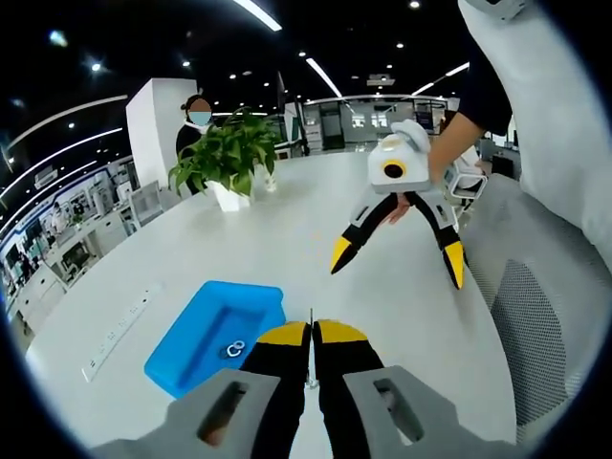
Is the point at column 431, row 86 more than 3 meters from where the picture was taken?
yes

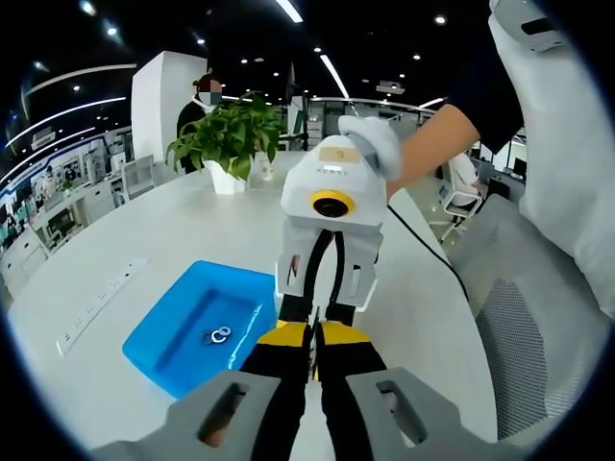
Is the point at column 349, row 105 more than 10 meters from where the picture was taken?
no

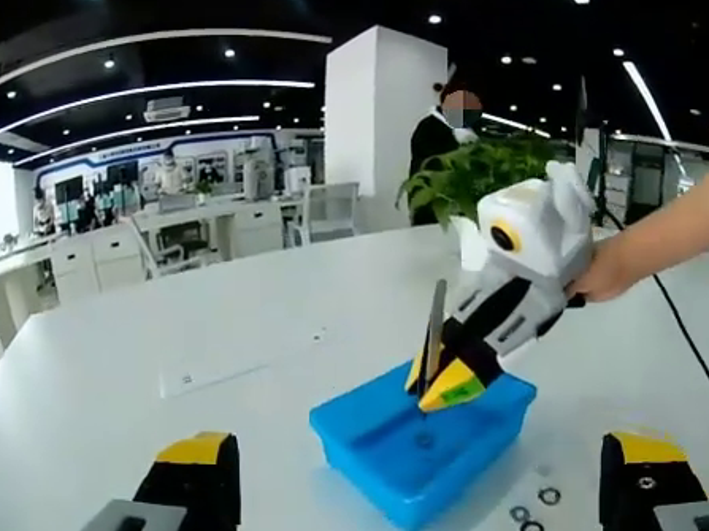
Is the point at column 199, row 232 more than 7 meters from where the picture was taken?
no

